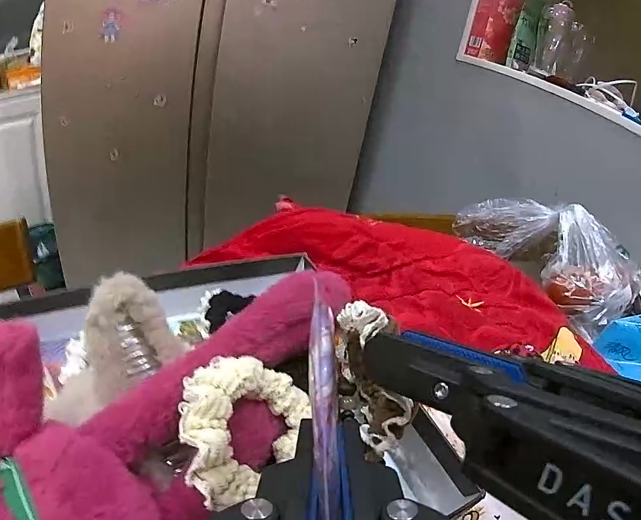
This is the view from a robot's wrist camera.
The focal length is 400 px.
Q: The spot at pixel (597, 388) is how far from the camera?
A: 0.099 meters
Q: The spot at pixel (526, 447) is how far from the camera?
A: 0.066 meters
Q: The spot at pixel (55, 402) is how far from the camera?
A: 0.141 meters
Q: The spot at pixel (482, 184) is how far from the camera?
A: 0.873 meters
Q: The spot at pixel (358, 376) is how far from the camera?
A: 0.172 meters
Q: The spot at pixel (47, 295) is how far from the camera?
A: 0.222 meters
